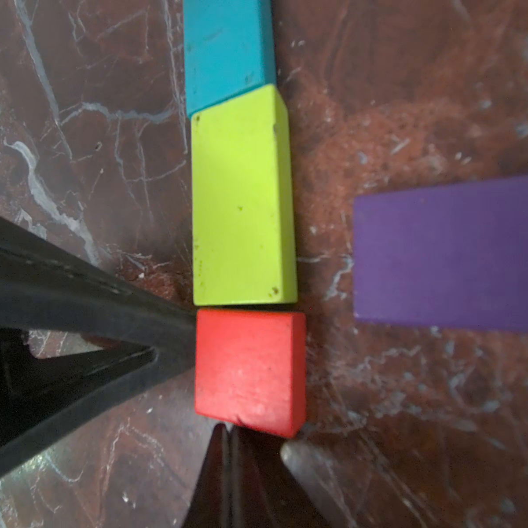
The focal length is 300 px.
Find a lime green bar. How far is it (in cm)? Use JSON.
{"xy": [244, 254], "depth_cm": 8.6}
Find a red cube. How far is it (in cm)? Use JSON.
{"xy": [251, 345], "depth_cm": 8.2}
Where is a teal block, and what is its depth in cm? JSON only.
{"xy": [230, 61], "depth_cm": 9.4}
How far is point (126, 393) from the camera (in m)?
0.092
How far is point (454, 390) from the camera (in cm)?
7.2
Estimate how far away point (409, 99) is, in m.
0.082
